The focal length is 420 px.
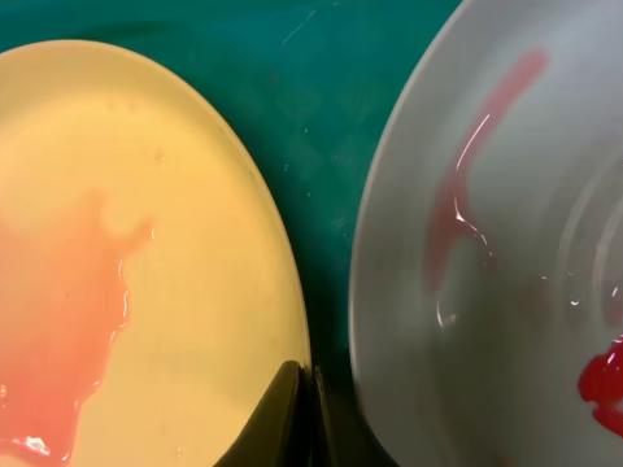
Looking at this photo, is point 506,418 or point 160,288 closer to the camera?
point 506,418

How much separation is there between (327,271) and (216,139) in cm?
5.2

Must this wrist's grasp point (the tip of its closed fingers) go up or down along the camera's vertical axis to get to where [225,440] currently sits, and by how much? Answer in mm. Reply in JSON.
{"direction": "down", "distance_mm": 25}

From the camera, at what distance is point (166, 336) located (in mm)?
129

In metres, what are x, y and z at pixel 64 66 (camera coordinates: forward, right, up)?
(0.139, -0.083, 0.056)

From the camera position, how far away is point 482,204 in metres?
0.10

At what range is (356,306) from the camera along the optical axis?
97 millimetres

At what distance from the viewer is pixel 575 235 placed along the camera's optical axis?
0.09m

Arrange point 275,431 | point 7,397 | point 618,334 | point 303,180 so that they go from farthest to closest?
point 7,397
point 303,180
point 618,334
point 275,431

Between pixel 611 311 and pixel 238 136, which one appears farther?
pixel 238 136

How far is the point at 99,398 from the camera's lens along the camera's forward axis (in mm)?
135

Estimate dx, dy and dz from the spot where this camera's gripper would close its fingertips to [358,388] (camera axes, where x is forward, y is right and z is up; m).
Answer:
(0.001, 0.012, -0.001)

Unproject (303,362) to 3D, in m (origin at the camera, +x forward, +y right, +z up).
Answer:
(0.110, -0.002, -0.034)

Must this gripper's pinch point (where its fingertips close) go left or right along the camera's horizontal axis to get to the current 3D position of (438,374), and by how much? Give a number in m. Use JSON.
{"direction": "right", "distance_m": 0.030}

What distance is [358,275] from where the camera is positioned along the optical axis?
97 mm

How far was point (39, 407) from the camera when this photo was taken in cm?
14.1

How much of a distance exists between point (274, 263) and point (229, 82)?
59 mm

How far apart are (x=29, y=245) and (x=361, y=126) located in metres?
0.12

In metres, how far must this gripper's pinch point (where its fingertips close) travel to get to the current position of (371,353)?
0.02

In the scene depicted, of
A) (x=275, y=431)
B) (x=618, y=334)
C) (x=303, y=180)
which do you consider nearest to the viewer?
(x=275, y=431)

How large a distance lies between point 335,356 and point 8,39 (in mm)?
163

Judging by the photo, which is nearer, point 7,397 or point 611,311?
point 611,311

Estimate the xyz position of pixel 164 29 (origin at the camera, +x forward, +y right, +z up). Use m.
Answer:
(0.139, -0.049, 0.068)

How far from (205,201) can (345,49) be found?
6.0cm

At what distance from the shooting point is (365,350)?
0.10 m

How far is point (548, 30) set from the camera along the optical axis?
0.307 ft
